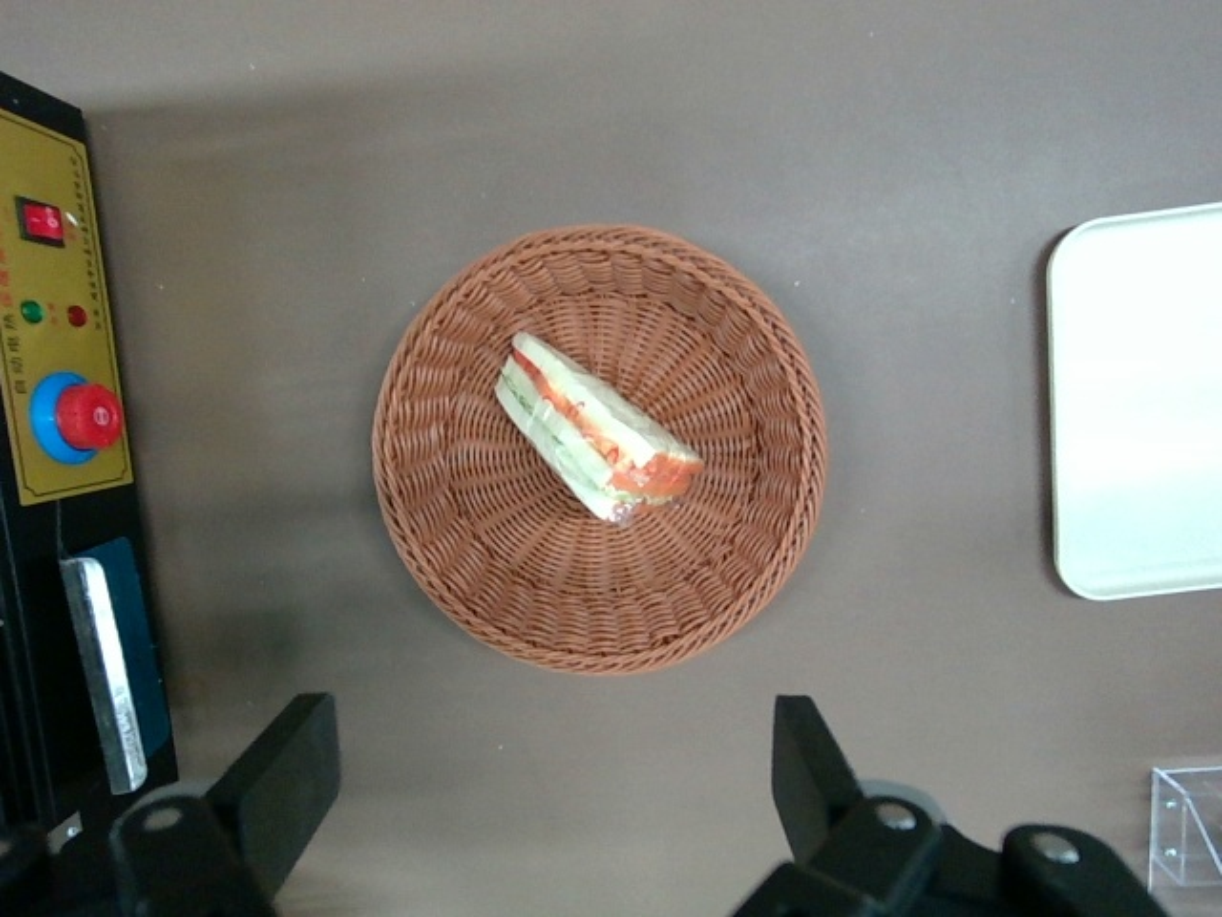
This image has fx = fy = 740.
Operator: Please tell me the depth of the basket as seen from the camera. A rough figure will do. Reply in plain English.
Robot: Around 535 millimetres.
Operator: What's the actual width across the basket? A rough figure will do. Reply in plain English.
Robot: It's about 288 millimetres across.
